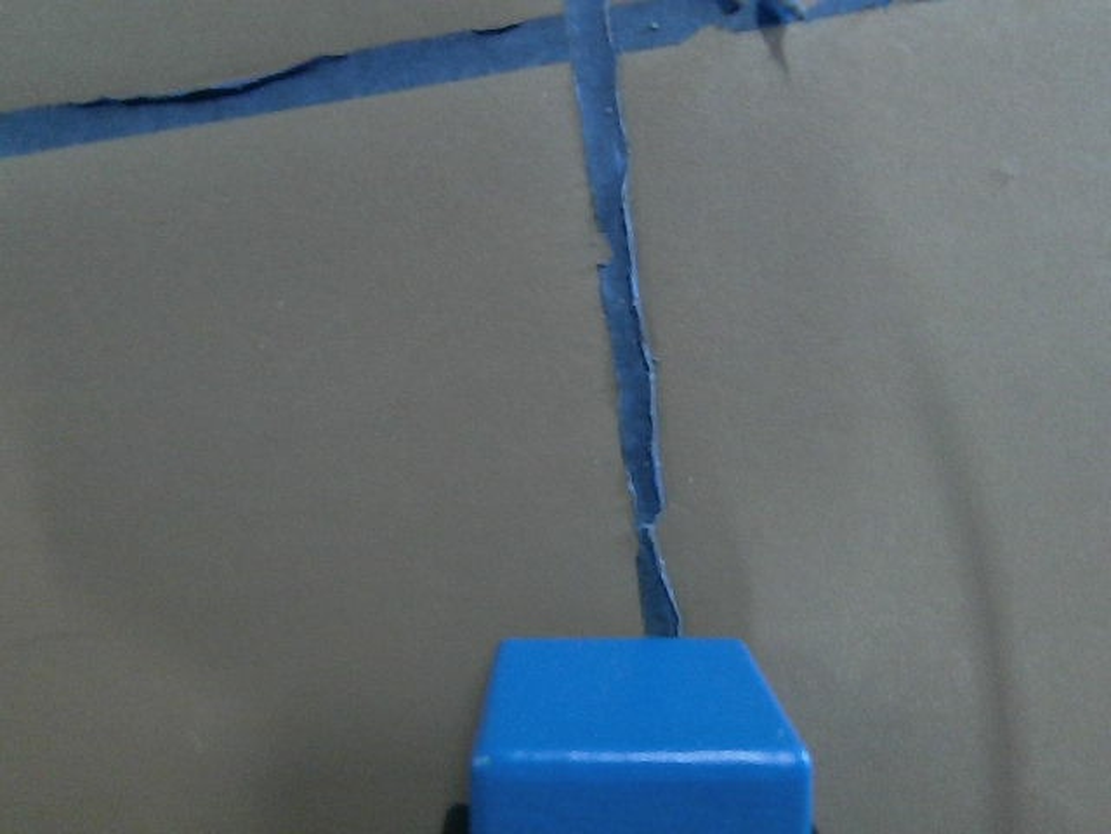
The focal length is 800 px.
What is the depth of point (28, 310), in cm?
18.2
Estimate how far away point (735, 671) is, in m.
0.139
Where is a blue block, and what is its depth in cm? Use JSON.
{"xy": [608, 737], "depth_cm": 11.7}
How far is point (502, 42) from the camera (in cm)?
17.0
